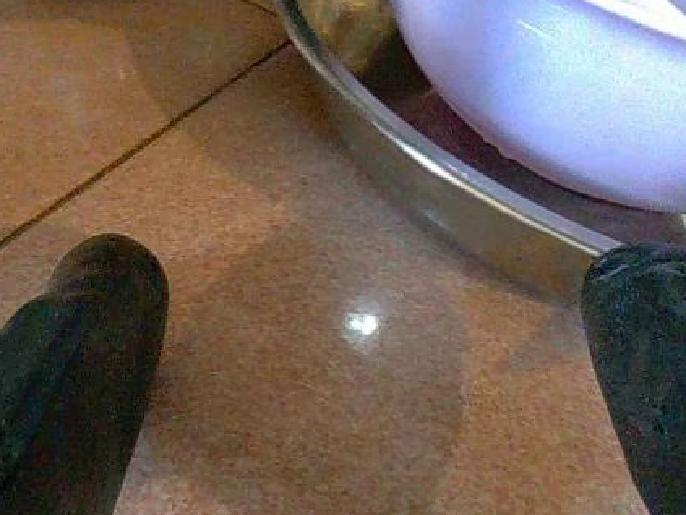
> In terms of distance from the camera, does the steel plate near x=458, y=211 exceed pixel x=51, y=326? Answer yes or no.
yes
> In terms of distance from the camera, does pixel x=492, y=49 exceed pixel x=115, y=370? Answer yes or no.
yes
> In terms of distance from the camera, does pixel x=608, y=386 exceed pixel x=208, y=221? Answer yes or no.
no
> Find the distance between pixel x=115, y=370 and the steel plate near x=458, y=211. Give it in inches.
2.6 in
